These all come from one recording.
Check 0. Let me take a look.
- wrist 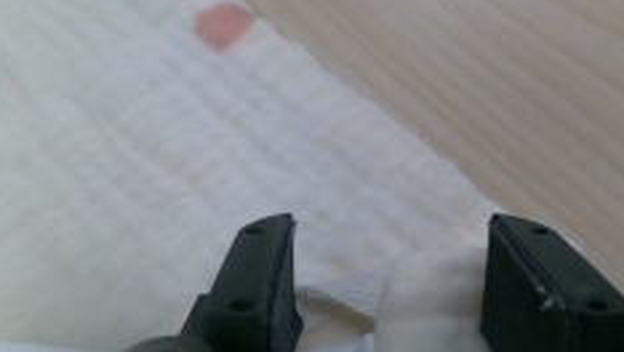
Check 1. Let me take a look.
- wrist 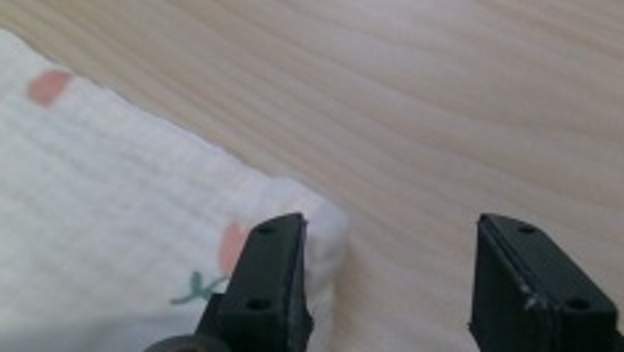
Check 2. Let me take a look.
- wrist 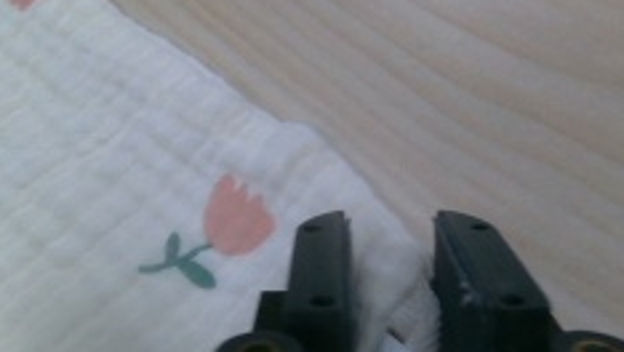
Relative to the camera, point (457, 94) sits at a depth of 13.1 cm.
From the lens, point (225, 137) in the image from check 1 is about 17.7 cm away.
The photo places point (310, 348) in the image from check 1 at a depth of 13.4 cm.
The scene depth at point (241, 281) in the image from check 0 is 7.8 cm.
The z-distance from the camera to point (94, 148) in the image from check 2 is 13.7 cm.
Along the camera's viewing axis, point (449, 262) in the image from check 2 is 8.4 cm out.
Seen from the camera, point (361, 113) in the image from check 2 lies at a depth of 13.2 cm.
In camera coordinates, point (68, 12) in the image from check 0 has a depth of 16.1 cm.
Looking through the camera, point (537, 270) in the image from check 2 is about 10.8 cm away.
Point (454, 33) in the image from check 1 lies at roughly 19.1 cm from the camera.
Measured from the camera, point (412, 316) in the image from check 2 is 9.0 cm away.
